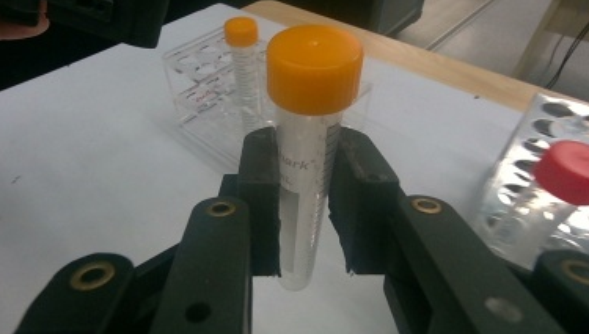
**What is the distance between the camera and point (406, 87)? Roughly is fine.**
0.38 m

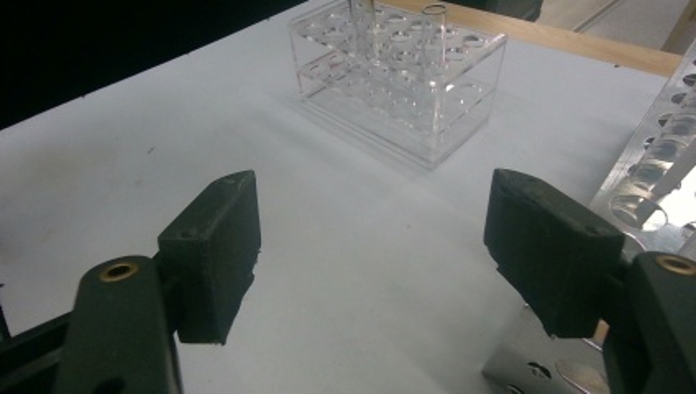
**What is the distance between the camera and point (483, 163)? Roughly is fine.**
0.27 m

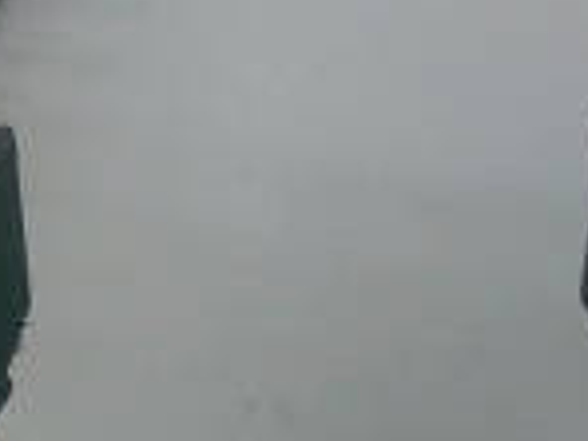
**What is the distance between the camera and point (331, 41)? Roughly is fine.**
0.24 m

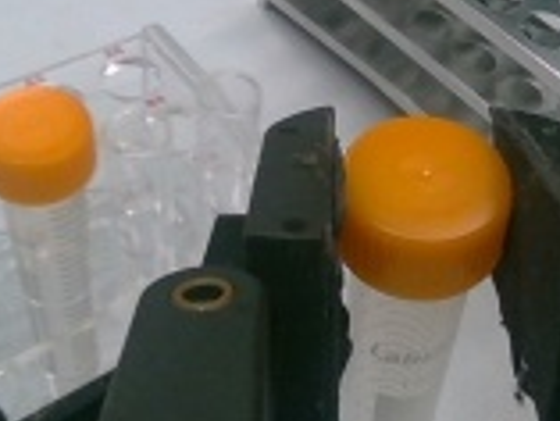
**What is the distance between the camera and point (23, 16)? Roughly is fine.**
0.34 m

